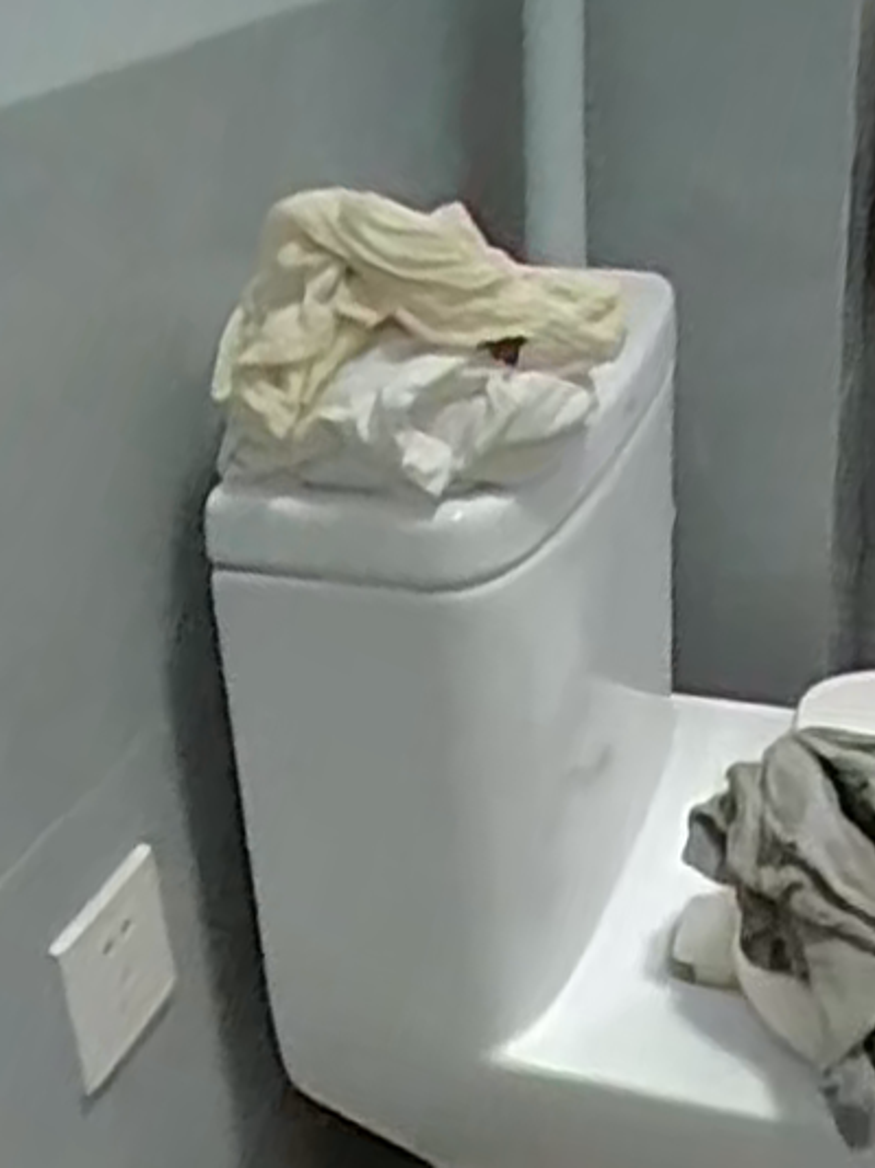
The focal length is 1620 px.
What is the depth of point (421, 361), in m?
0.654
